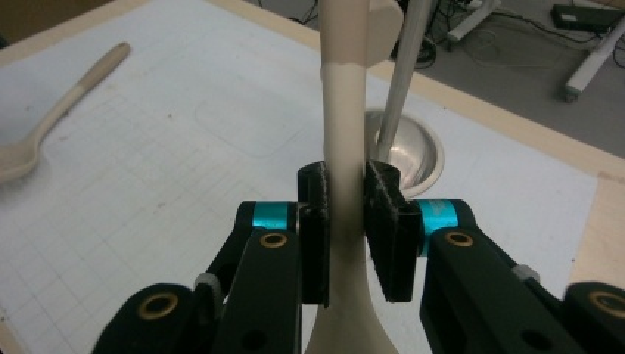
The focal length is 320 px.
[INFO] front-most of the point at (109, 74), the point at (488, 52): The point at (109, 74)
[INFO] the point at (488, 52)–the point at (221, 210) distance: 171.0 cm
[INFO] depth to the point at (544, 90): 141.9 cm
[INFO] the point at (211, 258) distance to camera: 32.2 cm
